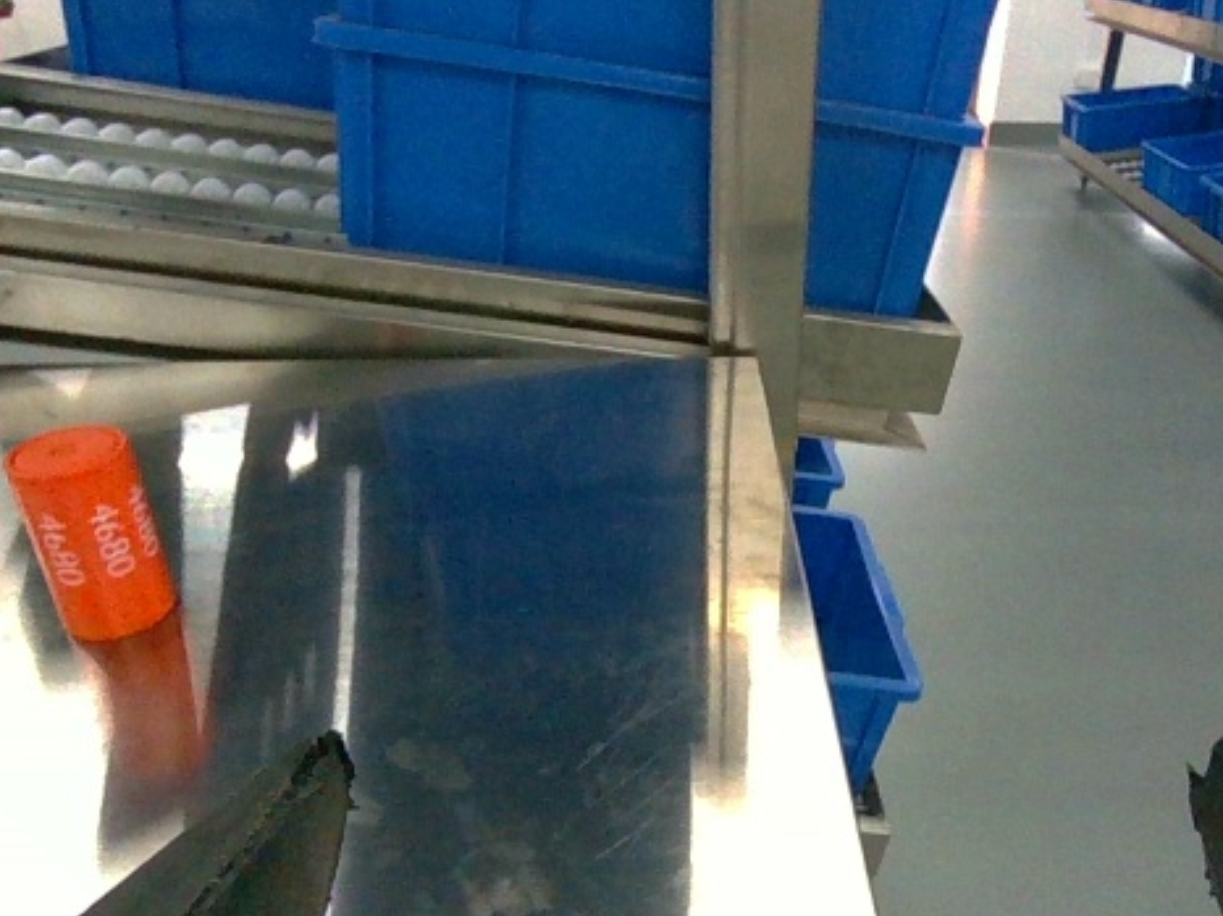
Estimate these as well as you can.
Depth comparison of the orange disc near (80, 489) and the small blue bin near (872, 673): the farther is the small blue bin.
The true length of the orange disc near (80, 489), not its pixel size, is 93 mm.
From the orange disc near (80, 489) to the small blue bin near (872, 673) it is 889 mm.
